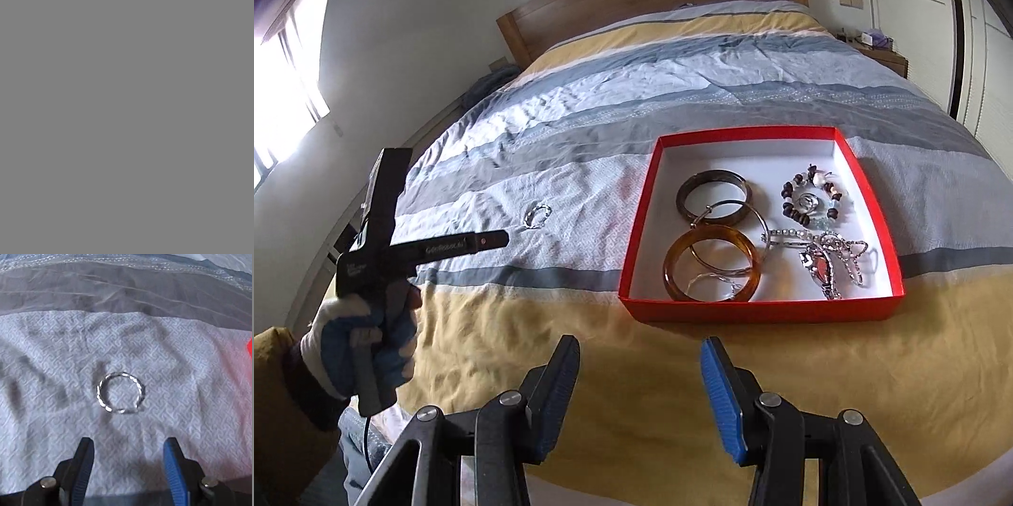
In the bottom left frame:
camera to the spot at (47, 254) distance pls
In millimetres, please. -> 318 millimetres from the camera.
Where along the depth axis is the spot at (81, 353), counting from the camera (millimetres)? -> It's 189 millimetres away.
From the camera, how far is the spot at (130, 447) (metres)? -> Maybe 0.148 metres.
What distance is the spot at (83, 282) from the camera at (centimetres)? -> I'd say 25.7 centimetres.
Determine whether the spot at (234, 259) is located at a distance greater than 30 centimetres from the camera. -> Yep.
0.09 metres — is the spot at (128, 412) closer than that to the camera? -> Nope.
